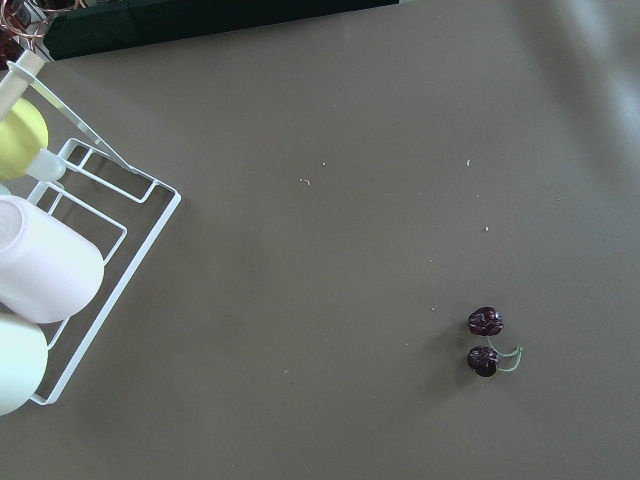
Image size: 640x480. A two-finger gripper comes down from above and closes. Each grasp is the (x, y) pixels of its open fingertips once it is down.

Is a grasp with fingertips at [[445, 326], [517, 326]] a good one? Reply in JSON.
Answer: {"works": true}

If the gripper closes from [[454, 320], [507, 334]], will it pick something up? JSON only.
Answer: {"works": true}

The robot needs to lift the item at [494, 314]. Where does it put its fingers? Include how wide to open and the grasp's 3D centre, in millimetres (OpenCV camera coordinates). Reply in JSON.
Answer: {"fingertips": [[463, 301], [503, 343]], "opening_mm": 51, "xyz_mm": [150, 73, 427]}

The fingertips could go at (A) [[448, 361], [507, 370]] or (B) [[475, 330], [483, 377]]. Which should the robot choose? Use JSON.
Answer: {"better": "A", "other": "blocked"}

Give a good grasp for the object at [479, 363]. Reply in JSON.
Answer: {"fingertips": [[449, 361], [508, 365]]}

